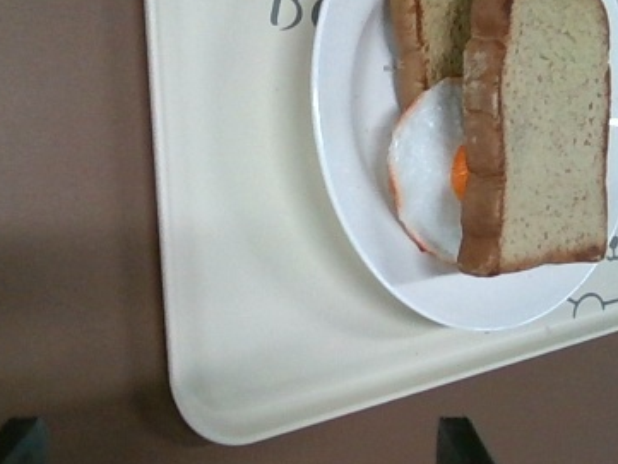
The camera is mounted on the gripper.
Query: Quick one: depth of pixel (591, 336) in centimetres? Leave out the unit.
Result: 41.1
Query: Depth reading at pixel (165, 259) in centimetres? Leave out the unit.
Result: 26.7
Query: What's the front-to-back distance from pixel (100, 16) to pixel (254, 163), relative to the camera in centimetres? Leave out the unit.
Result: 4.0
